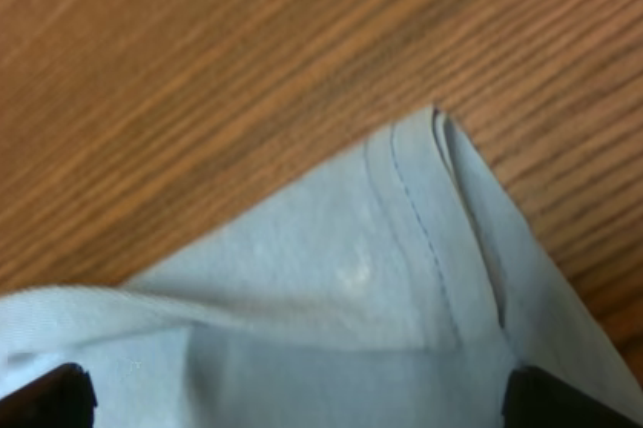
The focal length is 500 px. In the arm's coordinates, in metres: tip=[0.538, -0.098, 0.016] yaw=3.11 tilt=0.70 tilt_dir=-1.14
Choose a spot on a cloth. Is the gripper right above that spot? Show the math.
Cloth: pixel (300, 358)
Going straight down, the gripper lands at: (329, 377)
Gap right in the picture ≈ -0.007 m
Gap up in the picture ≈ 0.005 m
Picture right, in the arm's axes = (cos(yaw), sin(yaw)) = (cos(3.11), sin(3.11)) = (-1.000, 0.032)
Picture up, in the arm's axes = (-sin(yaw), cos(yaw)) = (-0.032, -1.000)
Move = gap right × picture right + gap up × picture up = -0.007 × (-1.000, 0.032) + 0.005 × (-0.032, -1.000) = (0.007, -0.005) m
New position = tip + move = (0.538, -0.098) + (0.007, -0.005) = (0.545, -0.103) m
Length of the move = √(0.007² + (-0.005)²) = 0.009 m
Lined up (within 0.02 m)? 0.009 < 0.02, so yes
